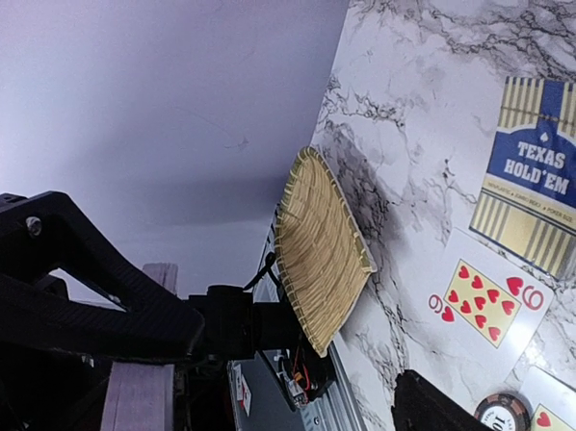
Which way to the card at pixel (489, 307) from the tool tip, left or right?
The answer is right.
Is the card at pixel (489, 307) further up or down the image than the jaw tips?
The card at pixel (489, 307) is further up in the image.
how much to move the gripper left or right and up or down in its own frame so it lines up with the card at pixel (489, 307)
You'd move 135 millimeters to the right and 24 millimeters down.
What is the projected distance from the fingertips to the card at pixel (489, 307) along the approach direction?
Still 61 millimeters.
